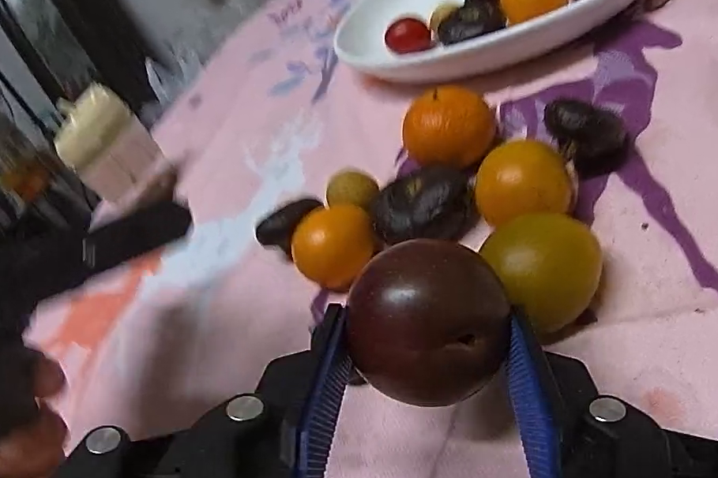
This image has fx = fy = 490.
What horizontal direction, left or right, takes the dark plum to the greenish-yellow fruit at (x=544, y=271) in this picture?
Right.
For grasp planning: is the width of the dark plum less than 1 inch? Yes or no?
No.
